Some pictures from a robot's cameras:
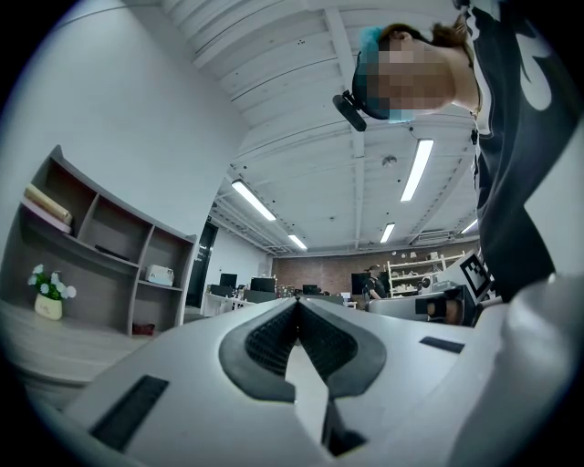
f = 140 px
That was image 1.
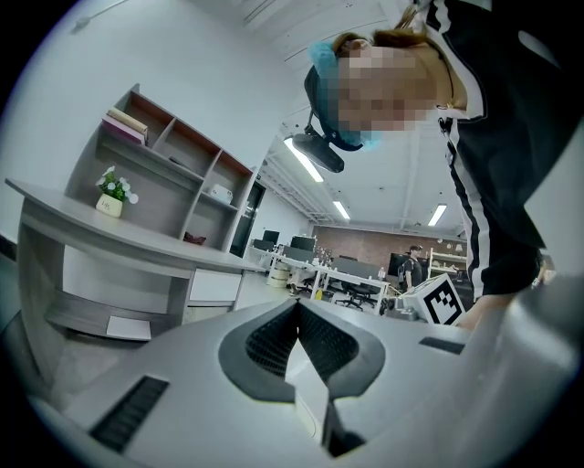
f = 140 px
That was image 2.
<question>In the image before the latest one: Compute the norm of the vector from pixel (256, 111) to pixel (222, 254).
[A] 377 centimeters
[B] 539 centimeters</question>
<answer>A</answer>
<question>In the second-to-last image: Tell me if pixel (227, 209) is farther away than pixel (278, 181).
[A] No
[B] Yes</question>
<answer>B</answer>
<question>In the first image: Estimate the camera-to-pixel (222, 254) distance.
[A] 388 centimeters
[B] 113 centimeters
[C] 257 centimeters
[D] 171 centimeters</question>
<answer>A</answer>
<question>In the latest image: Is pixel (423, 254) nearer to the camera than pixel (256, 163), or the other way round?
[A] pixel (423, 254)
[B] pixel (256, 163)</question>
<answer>B</answer>
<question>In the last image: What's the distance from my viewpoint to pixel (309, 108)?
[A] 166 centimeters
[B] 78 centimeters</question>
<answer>A</answer>
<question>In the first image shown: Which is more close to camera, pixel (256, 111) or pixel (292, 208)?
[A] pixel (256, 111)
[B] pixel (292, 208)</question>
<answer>A</answer>
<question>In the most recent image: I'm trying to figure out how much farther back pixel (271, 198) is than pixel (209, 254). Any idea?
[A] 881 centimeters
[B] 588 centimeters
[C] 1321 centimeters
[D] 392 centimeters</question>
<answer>D</answer>
